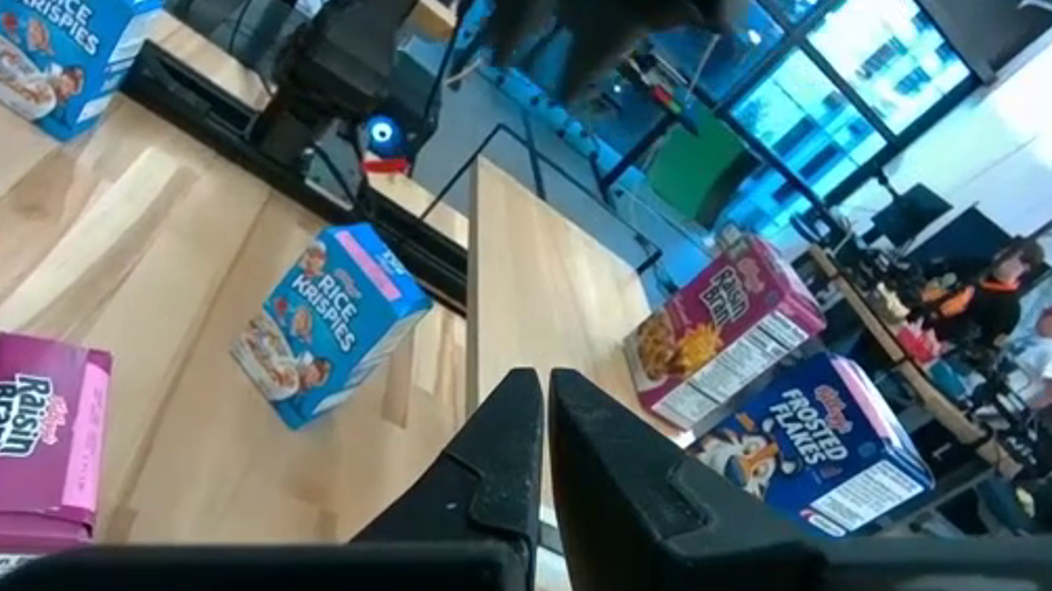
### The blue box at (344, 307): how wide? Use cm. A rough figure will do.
8 centimetres wide.

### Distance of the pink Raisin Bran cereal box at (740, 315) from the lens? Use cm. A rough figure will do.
The depth is 43 centimetres.

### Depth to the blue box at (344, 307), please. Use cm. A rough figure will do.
About 41 centimetres.

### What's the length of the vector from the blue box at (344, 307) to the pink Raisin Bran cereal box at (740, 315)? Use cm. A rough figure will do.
They're about 25 centimetres apart.

